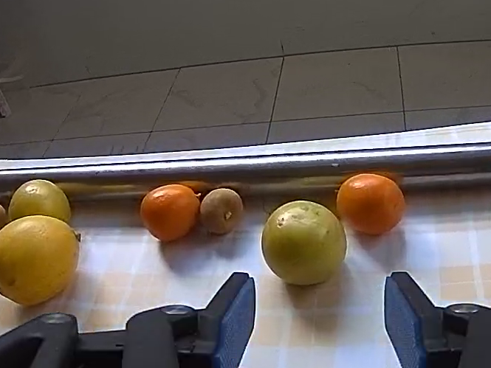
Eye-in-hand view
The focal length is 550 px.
### 100 millimeters wide hole, the small orange @ column 371, row 203 pass or not
Yes.

### How much distance separates the camera from the small orange @ column 371, row 203? Reply in plain English.
Its depth is about 313 millimeters.

### Please estimate how far the small orange @ column 371, row 203 lies from the big yellow fruit @ column 34, row 249. Reply in plain English.
205 millimeters

